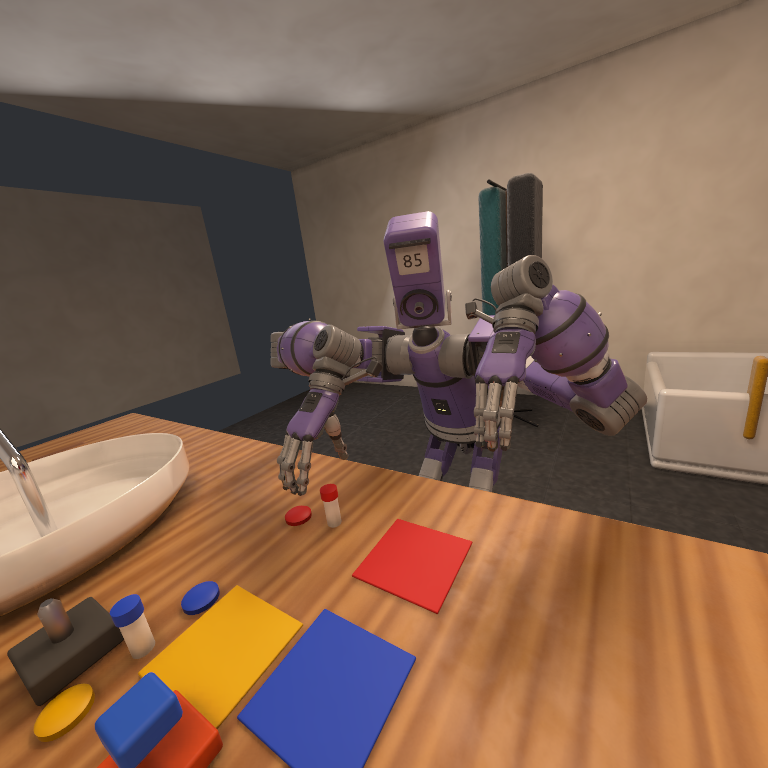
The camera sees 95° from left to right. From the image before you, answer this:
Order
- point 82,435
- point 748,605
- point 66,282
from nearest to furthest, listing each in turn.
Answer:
point 748,605 < point 82,435 < point 66,282

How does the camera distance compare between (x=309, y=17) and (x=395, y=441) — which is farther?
(x=395, y=441)

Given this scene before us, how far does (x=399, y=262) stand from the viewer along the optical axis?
808 mm

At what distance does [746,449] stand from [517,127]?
9.470 ft

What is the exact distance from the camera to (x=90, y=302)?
4.383 metres

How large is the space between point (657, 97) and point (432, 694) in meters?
3.721

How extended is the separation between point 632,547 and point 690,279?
3150 millimetres

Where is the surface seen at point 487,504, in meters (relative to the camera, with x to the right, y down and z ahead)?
(0.191, 0.222, 0.649)

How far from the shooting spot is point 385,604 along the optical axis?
0.475 metres

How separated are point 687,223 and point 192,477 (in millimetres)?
3559

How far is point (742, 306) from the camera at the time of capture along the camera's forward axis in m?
2.609

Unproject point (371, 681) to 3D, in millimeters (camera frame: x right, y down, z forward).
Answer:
(-14, 324, 383)

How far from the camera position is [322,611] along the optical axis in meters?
0.472

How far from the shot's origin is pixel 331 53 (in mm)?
2207

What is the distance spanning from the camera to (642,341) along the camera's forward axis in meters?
2.994

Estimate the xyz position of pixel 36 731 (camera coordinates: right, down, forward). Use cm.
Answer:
(-36.5, 36.5, 36.9)

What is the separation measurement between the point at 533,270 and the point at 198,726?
2.177ft

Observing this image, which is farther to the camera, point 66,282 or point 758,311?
point 66,282

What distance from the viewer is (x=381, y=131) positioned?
3.474m

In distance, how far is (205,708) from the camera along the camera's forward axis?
14.81 inches

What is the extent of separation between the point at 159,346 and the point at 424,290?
5.408 meters

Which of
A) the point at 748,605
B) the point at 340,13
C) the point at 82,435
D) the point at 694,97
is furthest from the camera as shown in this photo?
the point at 694,97

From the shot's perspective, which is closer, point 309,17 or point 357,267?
point 309,17
